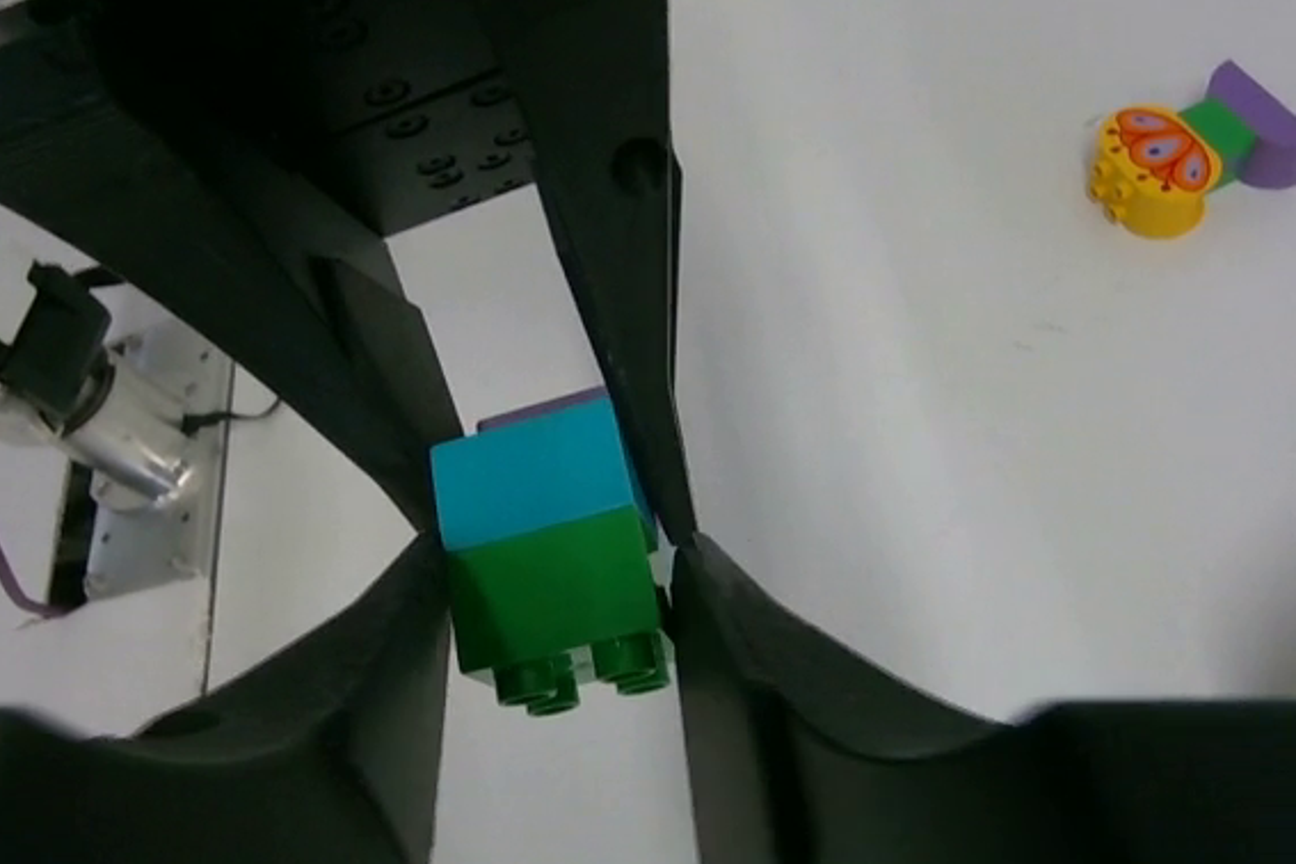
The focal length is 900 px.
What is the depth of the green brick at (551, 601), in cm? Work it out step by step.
Real size ≈ 2.8 cm
Opposite edges: (536, 531), (575, 703)
Apparent size = √((575 - 536)² + (703 - 531)²) = 176 px
Depth = focal length × real size / apparent size = 900 × 2.8 / 176 = 14.3 cm
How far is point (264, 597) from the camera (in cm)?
51.3
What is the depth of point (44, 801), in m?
0.036
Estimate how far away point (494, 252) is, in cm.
57.8
